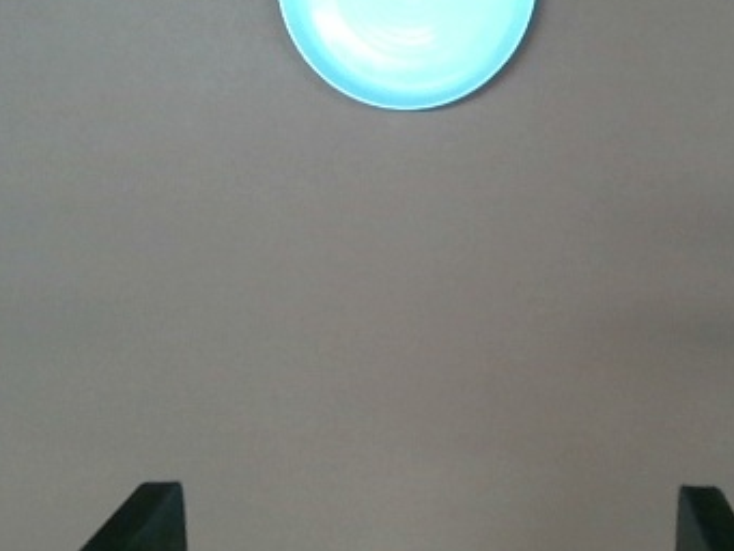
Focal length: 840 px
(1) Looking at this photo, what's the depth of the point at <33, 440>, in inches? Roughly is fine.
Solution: 29 in
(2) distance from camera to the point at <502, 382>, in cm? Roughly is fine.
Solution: 64 cm
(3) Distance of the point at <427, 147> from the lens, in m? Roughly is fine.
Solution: 0.61 m
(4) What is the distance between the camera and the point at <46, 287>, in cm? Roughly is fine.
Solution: 70 cm
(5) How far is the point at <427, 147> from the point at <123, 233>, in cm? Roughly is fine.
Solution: 25 cm
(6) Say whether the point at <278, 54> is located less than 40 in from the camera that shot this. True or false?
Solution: true
